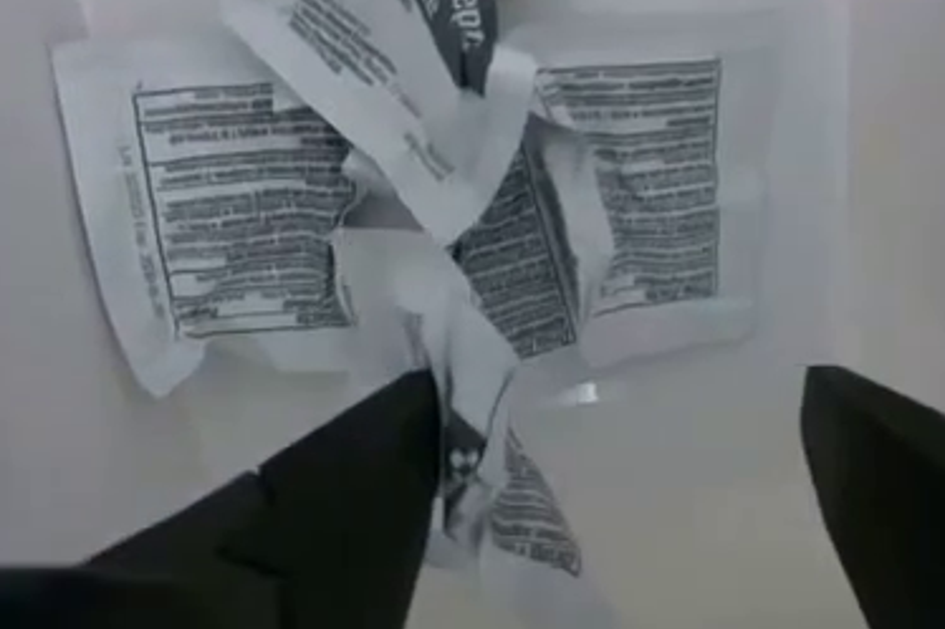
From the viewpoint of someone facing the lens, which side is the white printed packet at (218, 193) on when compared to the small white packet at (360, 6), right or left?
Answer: right
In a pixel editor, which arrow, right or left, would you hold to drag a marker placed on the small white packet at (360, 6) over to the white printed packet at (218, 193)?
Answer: left
